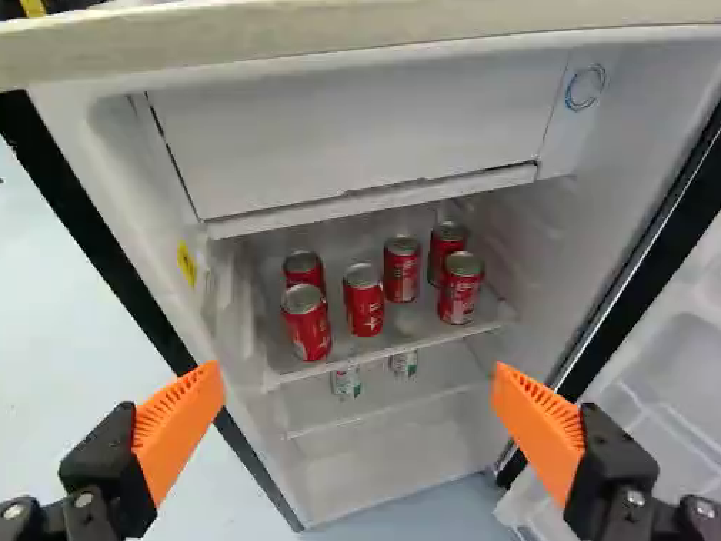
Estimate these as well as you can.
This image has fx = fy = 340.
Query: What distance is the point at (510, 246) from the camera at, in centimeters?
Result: Approx. 51.1 cm
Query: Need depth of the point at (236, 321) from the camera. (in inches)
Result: Approx. 15.6 in
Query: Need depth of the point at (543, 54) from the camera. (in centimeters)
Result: Approx. 28.7 cm
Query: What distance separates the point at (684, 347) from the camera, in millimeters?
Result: Approx. 268 mm
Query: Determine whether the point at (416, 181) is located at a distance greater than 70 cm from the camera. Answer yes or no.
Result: No
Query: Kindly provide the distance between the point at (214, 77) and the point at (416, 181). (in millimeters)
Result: Approx. 216 mm
